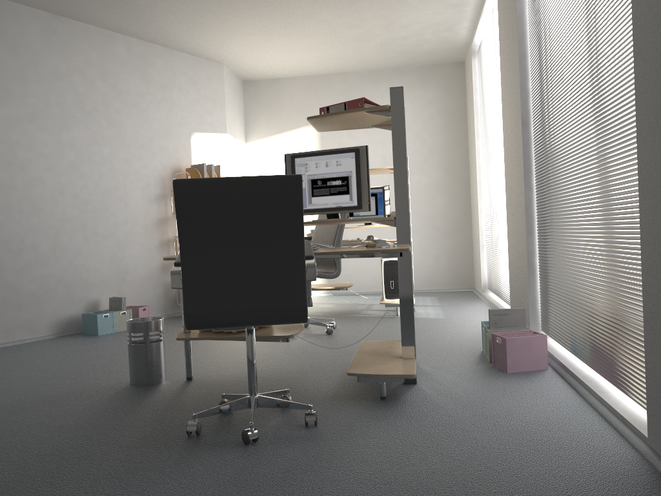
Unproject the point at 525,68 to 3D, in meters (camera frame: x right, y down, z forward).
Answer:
(1.34, -1.23, 3.92)

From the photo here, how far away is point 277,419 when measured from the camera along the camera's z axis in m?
2.55

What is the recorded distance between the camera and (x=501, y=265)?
551 cm

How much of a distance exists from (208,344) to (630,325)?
3114mm

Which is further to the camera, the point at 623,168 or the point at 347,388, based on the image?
the point at 347,388

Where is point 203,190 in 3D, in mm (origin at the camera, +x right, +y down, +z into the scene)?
(-477, -217, 2154)

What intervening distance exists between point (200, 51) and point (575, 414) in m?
5.69

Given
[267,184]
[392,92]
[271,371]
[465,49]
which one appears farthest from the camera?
[465,49]

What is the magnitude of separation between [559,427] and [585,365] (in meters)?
0.88

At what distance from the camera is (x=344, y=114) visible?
3113 mm

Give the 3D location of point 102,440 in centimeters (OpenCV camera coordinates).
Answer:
(-95, 80, 238)

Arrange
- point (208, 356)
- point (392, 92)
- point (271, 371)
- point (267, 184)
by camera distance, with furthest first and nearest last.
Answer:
point (208, 356) > point (271, 371) > point (392, 92) > point (267, 184)

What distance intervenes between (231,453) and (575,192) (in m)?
2.12

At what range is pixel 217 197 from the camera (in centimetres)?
217

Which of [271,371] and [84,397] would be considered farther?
[271,371]

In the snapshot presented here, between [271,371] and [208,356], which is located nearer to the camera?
[271,371]

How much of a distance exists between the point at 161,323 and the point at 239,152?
4.61m

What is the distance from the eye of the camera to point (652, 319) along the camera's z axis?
6.21ft

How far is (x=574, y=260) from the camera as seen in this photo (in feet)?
9.92

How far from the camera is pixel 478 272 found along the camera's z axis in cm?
699

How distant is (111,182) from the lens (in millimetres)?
5768

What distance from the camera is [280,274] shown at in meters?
2.27

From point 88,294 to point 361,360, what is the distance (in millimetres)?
3535
